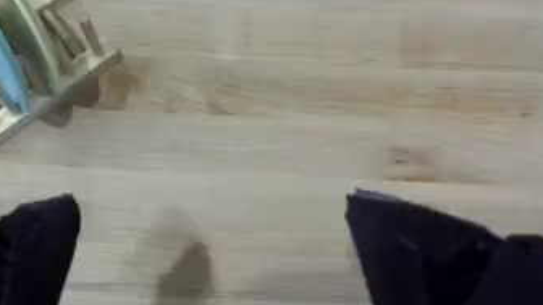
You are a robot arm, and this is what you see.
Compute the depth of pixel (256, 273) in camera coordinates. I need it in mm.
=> Pixel (256, 273) lies at roughly 423 millimeters from the camera.
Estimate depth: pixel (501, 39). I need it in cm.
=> The camera sees pixel (501, 39) at a depth of 48.9 centimeters.
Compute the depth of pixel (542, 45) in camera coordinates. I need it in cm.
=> From the lens, pixel (542, 45) is about 49.1 centimeters away.
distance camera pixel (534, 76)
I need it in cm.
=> The range from the camera to pixel (534, 76) is 48.3 centimeters.
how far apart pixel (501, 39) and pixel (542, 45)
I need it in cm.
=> The distance separating pixel (501, 39) and pixel (542, 45) is roughly 3.2 centimeters.
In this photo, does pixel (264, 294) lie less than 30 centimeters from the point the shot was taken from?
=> nope
